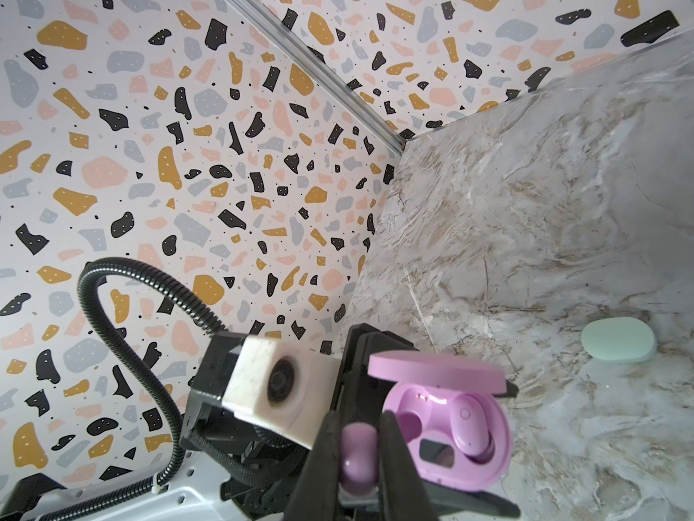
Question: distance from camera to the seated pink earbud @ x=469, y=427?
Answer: 12.0 cm

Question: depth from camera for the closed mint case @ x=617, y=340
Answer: 28.7 cm

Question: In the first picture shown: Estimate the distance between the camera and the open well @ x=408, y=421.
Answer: 14.5 cm

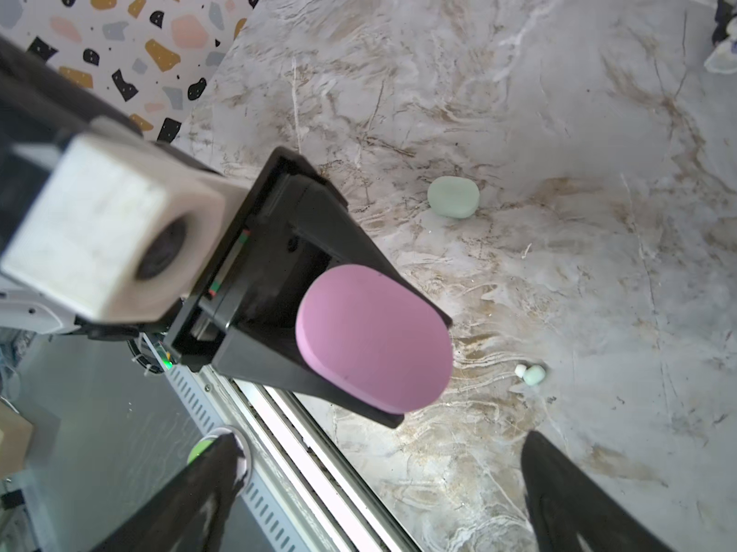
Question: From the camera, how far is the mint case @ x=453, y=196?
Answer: 34.9 cm

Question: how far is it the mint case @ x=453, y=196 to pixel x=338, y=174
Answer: 17.6 cm

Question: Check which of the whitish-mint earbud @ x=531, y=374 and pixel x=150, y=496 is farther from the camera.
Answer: pixel x=150, y=496

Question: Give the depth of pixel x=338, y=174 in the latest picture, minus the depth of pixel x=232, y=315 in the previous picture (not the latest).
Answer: -22.4 cm

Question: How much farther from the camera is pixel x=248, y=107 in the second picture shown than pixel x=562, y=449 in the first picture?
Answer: 22.5 cm

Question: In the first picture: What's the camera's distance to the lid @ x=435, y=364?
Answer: 11.2 cm

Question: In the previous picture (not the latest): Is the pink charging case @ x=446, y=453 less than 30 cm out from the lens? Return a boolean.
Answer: true

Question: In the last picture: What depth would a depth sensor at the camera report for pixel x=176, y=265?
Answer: 8.5 cm

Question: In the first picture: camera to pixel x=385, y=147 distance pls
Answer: 85.4 cm

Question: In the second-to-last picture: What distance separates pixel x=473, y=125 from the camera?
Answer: 62.1 cm

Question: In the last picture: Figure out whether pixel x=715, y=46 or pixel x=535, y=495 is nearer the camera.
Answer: pixel x=535, y=495

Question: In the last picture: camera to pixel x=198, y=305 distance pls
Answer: 13.9 cm

